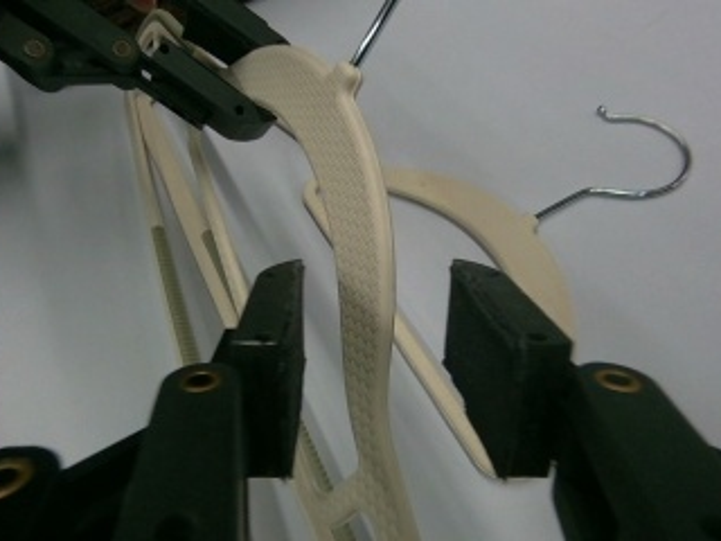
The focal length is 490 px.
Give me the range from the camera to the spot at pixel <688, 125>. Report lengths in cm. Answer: 22.2 cm
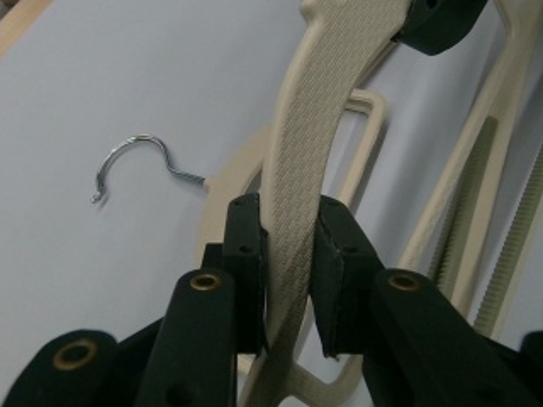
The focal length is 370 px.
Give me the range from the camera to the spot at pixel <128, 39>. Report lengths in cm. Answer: 28.5 cm
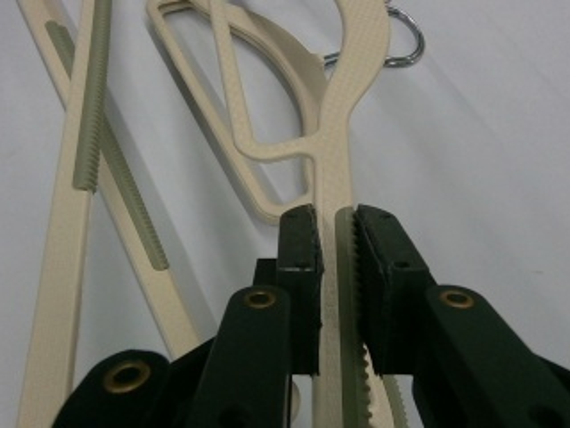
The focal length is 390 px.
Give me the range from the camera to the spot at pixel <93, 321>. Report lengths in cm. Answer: 16.2 cm
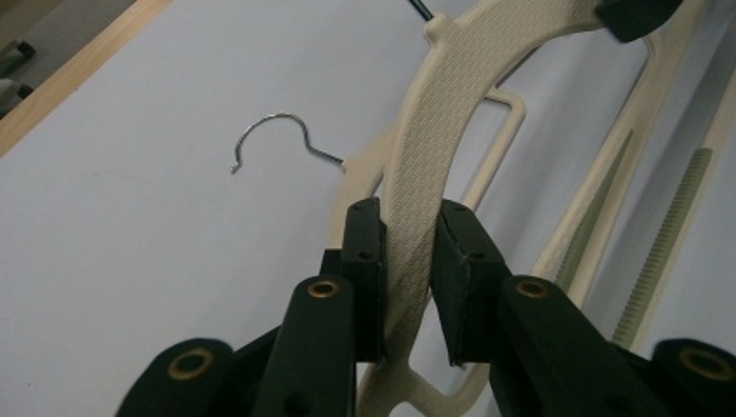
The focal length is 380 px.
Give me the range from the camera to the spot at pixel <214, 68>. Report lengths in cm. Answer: 28.4 cm
